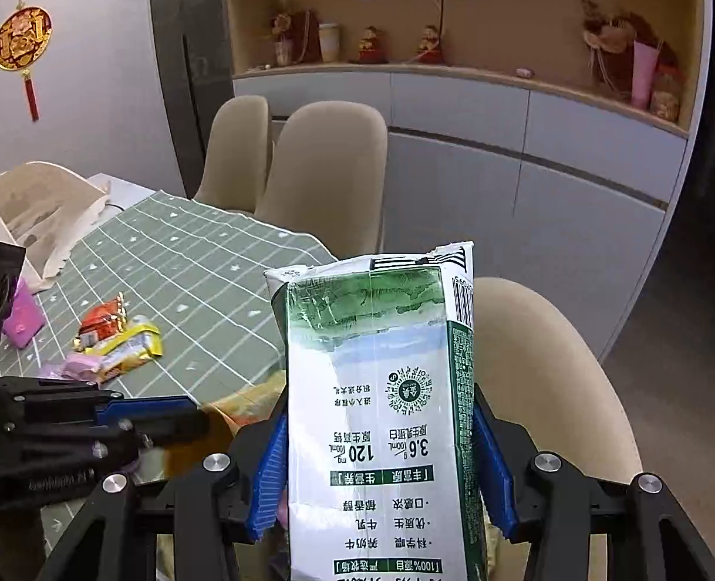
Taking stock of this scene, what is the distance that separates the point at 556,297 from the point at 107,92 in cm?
245.2

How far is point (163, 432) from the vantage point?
6.03 inches

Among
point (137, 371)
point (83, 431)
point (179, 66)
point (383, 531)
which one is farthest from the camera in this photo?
point (179, 66)

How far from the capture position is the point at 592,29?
0.67 metres

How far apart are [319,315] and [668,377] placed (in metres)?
1.67

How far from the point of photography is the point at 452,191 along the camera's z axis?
1.03 metres

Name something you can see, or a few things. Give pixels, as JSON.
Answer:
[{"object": "purple box", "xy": [22, 319]}]

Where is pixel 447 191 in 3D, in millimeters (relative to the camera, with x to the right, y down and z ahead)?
(267, -300, 1047)

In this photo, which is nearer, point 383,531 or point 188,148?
point 383,531

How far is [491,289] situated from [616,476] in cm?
17.8

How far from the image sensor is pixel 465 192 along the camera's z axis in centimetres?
100.8

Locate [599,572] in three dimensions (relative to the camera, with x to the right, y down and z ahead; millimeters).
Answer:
(121, 145, 111)

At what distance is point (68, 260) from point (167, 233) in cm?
25.3

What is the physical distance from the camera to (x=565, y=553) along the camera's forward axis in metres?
0.04

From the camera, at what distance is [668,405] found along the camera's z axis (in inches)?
38.81

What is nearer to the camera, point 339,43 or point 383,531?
point 383,531

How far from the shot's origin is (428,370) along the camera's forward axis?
98 millimetres

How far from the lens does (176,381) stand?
345 mm
